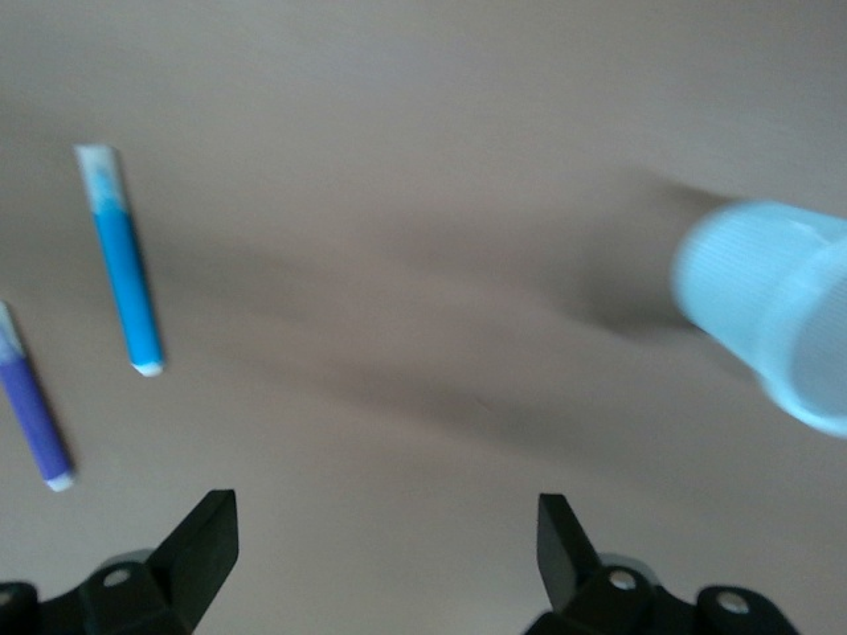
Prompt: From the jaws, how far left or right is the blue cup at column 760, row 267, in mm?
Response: Best guess: 160 mm to the right.

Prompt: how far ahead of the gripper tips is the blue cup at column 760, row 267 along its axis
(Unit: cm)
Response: It's 7.0 cm.

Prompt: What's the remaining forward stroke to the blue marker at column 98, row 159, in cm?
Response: 12.7 cm more.

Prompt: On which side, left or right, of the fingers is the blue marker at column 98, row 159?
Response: Left, as far as I can tell.

